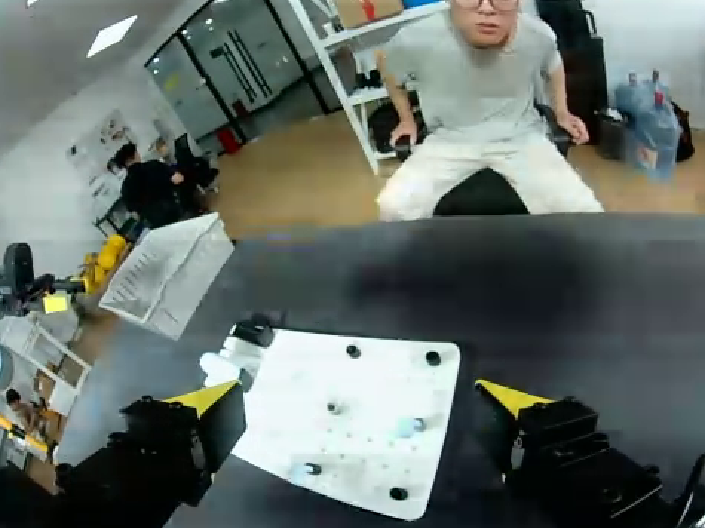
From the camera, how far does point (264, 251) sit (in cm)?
52.5

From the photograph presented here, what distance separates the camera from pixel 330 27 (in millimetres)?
1456

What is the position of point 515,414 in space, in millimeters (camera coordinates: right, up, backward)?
(43, -40, -68)

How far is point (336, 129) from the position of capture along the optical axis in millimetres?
3075

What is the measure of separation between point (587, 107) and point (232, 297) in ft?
6.79

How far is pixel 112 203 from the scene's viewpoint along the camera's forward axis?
2686 mm

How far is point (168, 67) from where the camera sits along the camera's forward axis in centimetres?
322.1

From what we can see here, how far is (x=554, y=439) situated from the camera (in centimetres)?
5.6

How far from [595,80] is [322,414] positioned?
206.6 cm

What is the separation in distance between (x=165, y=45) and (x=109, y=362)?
14.860 feet

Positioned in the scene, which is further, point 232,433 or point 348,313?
point 348,313

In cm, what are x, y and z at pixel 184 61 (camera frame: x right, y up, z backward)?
(-231.8, 278.4, -318.0)

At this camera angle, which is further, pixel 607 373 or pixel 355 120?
pixel 355 120

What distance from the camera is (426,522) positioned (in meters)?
0.17

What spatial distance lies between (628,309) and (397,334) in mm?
237

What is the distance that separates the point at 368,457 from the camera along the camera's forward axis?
0.736 feet

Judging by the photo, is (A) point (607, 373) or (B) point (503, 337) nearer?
(A) point (607, 373)
